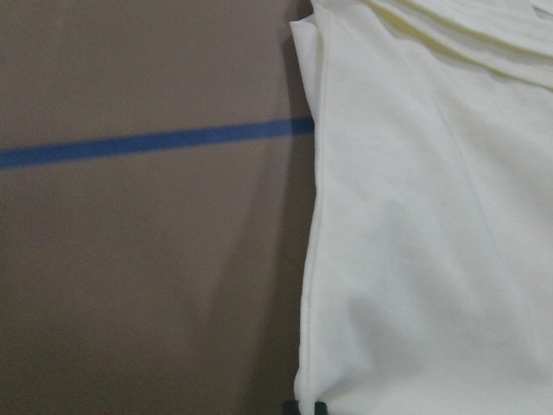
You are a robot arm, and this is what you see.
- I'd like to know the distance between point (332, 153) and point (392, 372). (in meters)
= 0.114
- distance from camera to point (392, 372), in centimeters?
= 19.0
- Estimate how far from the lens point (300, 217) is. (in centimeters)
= 21.6
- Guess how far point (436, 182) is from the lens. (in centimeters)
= 22.3
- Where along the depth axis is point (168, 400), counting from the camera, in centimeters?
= 18.0
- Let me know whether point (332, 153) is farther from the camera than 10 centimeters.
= Yes.
